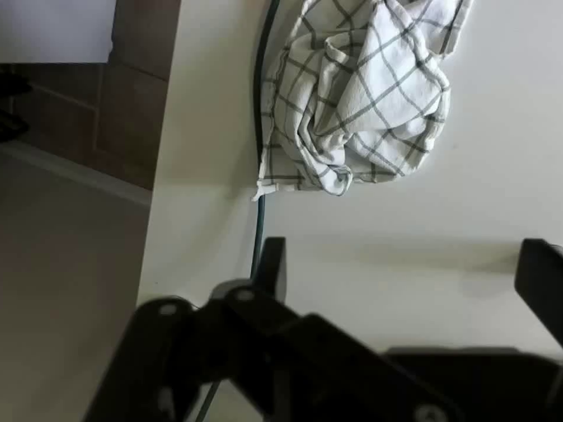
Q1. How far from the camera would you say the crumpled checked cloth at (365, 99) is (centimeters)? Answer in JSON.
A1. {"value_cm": 40.9}

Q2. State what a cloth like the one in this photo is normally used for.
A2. Drying dishes or wiping surfaces

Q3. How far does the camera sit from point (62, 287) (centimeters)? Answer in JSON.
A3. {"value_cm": 115.5}

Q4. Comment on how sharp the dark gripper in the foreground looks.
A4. The dark gripper in the foreground looks somewhat blurry and lacks fine detail.

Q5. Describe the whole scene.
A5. A crumpled white cloth with a grey checked pattern lies on a pale surface, with a dark cable running beside and partly under it. Black gripper parts fill much of the bottom of the view and also show at the right edge. To the left, beyond the edge of the surface, there is a brown tiled area and a greyish area below it.

